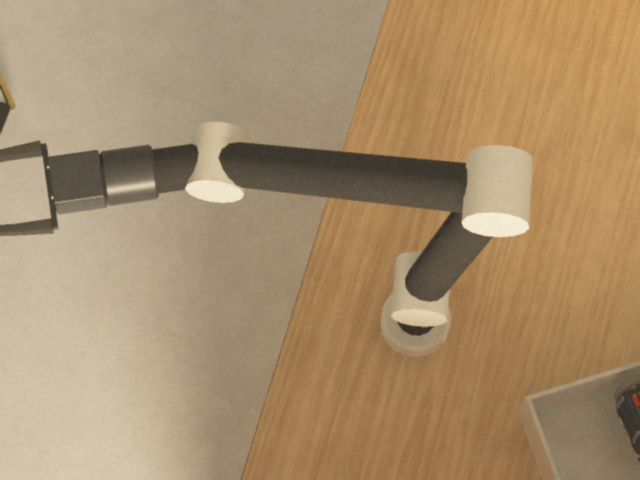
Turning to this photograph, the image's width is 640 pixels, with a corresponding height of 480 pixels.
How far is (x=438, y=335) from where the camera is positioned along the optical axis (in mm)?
1979

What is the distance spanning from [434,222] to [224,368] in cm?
74.3

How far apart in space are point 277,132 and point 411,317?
1.024 metres

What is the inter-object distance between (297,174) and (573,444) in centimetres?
52.3

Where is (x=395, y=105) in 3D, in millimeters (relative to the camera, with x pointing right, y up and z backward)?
(98, 174, -2120)

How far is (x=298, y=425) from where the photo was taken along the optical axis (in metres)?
1.977

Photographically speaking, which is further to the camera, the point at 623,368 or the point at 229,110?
the point at 229,110

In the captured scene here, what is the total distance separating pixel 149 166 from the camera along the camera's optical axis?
177.0 centimetres

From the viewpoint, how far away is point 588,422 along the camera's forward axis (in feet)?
6.480

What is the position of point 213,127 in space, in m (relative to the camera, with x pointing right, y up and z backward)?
(-0.116, 0.123, -1.788)

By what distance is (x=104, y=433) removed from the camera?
8.747 ft

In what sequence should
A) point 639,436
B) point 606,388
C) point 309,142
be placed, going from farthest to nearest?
point 309,142
point 606,388
point 639,436

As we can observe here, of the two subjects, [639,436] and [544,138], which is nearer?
[639,436]

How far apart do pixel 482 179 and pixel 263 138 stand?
4.313ft

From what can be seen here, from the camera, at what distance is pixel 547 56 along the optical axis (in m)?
2.144

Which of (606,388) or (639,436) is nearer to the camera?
(639,436)

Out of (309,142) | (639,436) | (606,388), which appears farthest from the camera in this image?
(309,142)

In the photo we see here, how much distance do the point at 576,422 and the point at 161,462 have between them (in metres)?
0.891

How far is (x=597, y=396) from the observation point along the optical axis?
78.19 inches

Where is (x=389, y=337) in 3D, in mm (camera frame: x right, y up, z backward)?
(84, -118, -1982)

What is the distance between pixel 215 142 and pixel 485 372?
1.533ft

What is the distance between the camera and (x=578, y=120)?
2113 millimetres

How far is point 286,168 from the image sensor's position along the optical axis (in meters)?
1.716
